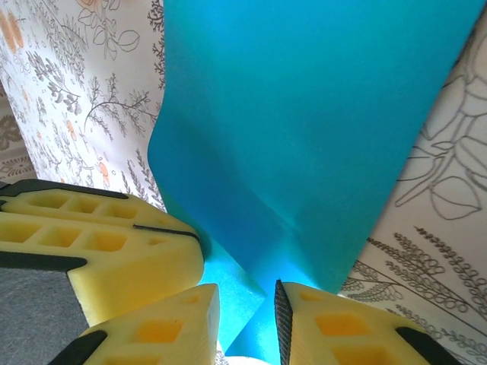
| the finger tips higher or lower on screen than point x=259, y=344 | higher |
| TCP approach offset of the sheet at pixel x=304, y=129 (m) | 0.01 |
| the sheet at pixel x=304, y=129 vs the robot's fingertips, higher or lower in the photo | higher |
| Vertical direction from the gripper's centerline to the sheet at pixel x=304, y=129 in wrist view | up |
